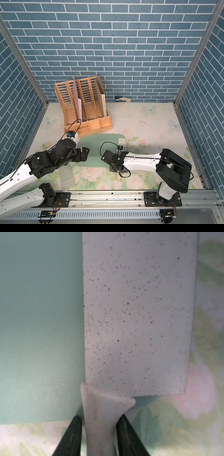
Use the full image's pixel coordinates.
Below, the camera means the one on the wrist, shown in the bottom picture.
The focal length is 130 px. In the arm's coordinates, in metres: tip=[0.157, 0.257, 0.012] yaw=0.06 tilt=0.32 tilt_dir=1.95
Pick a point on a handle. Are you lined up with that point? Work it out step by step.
Handle: at (99, 416)
Spot straight below the gripper: (100, 418)
Gap right in the image ≈ 0.000 m
Gap up in the image ≈ 0.011 m
Image right, in the arm's axes = (cos(yaw), sin(yaw)) = (cos(0.06), sin(0.06)) = (0.998, 0.060)
Image up, in the arm's axes = (-sin(yaw), cos(yaw)) = (-0.060, 0.998)
Move = gap right × image right + gap up × image up = 0.000 × (0.998, 0.060) + 0.011 × (-0.060, 0.998) = (-0.001, 0.011) m
Target = tip + move = (0.157, 0.257) + (-0.001, 0.011) = (0.156, 0.268) m
Length of the move = √((-0.001)² + 0.011²) = 0.011 m
Lined up (within 0.02 m)? 0.011 < 0.02, so yes
